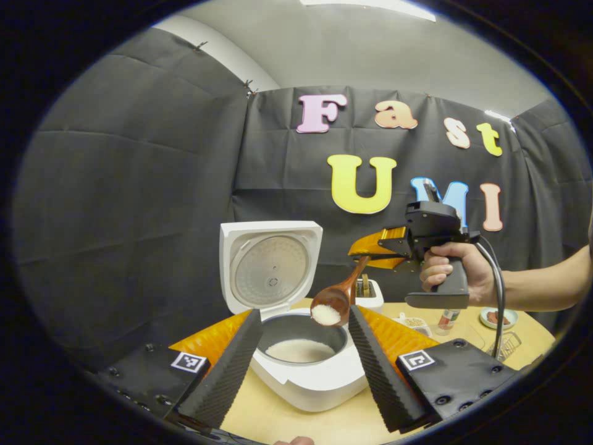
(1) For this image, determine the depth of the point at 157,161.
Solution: 605 mm
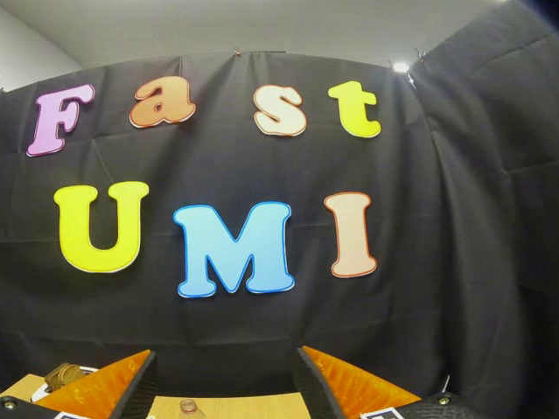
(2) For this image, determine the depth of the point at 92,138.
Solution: 791 mm
